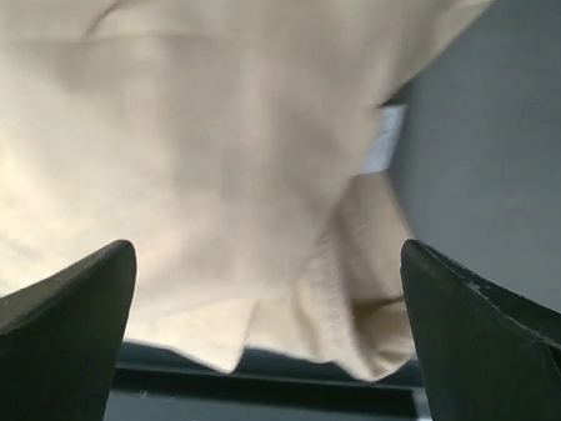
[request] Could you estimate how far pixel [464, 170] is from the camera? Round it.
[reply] Around 19cm.
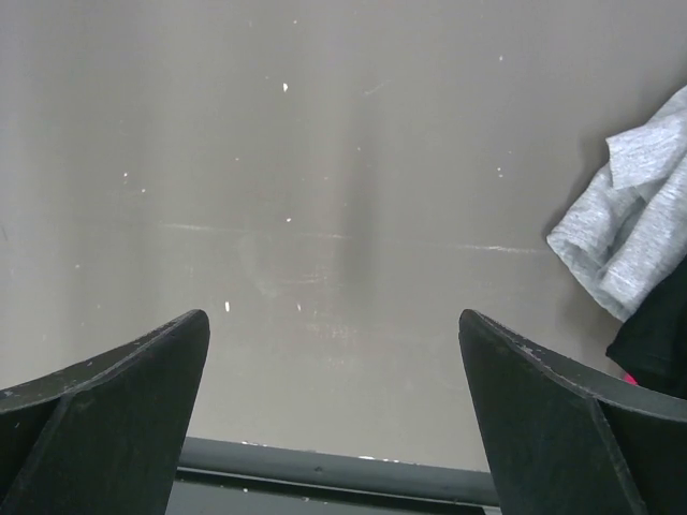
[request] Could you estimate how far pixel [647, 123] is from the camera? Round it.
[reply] Around 29cm.
